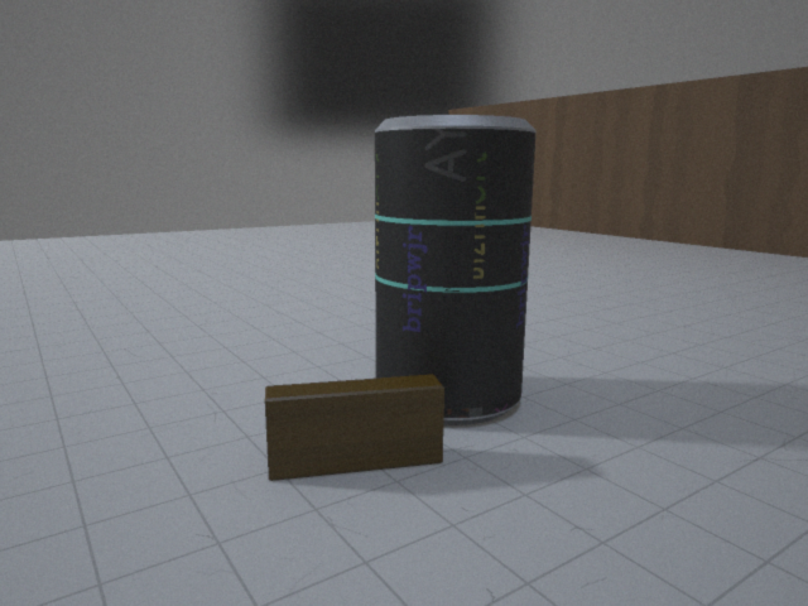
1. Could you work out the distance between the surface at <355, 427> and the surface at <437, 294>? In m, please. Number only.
0.060
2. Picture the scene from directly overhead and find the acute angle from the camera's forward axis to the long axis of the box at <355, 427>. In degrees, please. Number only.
78
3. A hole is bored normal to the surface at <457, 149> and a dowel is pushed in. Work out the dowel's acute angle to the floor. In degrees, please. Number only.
0
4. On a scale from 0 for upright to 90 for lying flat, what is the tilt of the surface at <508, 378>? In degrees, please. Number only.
0
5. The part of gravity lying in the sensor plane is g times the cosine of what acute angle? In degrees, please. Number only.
13
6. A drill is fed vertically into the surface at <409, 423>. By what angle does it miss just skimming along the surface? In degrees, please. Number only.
0
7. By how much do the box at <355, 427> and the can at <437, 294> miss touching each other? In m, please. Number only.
0.017
